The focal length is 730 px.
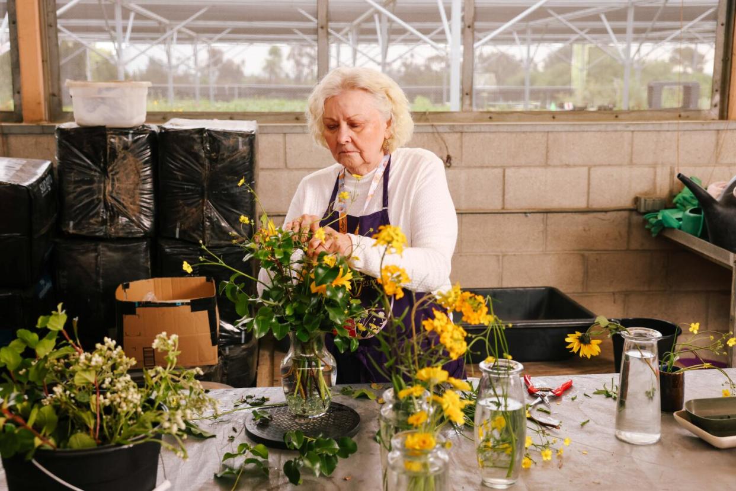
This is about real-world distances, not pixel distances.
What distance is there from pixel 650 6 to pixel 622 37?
8.8 inches

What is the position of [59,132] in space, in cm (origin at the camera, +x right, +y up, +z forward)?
(-134, 49, 317)

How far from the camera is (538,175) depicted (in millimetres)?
3998

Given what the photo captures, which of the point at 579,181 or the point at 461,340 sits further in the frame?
the point at 579,181

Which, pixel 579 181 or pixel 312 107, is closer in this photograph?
pixel 312 107

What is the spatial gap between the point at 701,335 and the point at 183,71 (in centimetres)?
330

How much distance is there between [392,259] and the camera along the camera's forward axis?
1.88m

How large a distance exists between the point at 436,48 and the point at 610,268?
1594 millimetres

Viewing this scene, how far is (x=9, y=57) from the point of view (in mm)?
3857

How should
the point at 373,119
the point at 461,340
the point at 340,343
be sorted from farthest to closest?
the point at 373,119, the point at 340,343, the point at 461,340

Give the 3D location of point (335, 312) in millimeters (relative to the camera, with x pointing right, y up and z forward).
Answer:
(-59, -124, 1344)

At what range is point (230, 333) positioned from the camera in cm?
328

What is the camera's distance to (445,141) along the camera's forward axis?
3943 mm

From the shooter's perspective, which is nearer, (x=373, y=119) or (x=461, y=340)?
(x=461, y=340)

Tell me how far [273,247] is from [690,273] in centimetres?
348

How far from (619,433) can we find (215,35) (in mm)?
3366

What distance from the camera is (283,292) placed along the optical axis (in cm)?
138

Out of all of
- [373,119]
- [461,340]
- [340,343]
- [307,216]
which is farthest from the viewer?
[373,119]

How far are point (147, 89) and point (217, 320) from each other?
1.44 meters

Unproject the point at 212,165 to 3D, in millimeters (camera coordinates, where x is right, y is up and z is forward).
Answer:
(-680, 351, 3193)

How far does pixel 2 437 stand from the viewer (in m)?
0.95

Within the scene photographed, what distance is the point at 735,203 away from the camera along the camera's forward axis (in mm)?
3322

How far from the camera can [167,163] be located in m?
3.22
